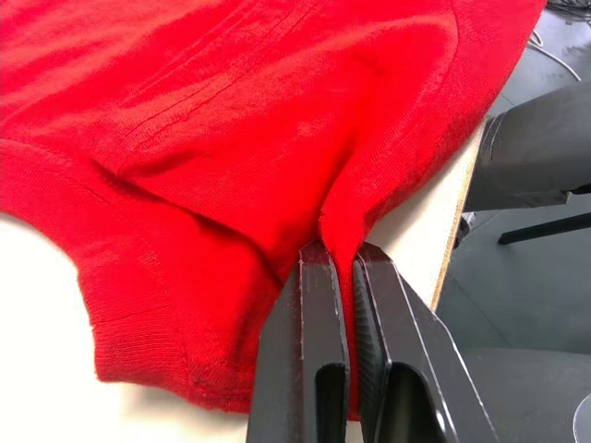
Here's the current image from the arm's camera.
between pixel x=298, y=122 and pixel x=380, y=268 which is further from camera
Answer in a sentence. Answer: Between pixel x=298, y=122 and pixel x=380, y=268, the more distant from the lens is pixel x=298, y=122.
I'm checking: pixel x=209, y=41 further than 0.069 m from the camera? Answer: yes
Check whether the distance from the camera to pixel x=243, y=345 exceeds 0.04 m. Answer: yes
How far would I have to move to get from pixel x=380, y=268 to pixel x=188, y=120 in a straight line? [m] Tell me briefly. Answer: Straight-line distance, pixel x=380, y=268 to pixel x=188, y=120: 0.071 m.
